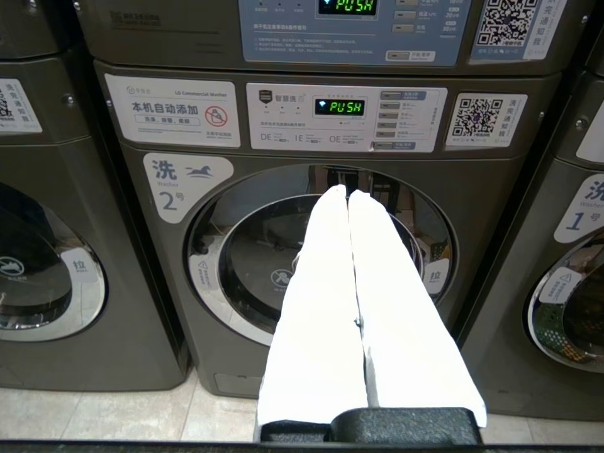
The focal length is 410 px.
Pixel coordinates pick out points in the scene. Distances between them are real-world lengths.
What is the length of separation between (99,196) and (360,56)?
0.527 m

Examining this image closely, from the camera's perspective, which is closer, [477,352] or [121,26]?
[121,26]

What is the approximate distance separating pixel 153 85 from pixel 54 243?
0.436 m

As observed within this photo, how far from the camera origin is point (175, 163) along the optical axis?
0.682m

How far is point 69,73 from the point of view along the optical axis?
0.629 metres

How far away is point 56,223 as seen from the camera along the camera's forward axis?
2.605ft

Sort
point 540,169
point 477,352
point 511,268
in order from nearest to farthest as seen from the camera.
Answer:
point 540,169, point 511,268, point 477,352

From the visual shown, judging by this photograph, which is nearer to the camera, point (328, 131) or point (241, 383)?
point (328, 131)

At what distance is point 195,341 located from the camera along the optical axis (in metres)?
1.049

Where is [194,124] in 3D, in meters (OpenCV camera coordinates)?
(-0.162, -0.154, 0.628)

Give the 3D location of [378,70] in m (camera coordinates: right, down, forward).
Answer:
(0.103, -0.210, 0.558)

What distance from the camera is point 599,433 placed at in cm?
116.8

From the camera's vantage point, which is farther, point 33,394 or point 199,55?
point 33,394

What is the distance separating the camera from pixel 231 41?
0.539 metres

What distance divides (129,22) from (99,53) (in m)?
0.072

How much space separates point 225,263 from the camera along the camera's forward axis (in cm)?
84.6

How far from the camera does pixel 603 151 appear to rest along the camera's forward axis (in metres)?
0.618

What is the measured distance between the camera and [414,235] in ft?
2.555

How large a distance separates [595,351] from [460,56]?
0.802 m

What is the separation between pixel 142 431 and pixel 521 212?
113.6 cm

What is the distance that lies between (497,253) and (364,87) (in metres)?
0.483

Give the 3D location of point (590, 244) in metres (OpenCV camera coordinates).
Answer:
(0.524, 0.032, 0.739)

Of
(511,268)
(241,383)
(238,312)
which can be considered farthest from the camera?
(241,383)
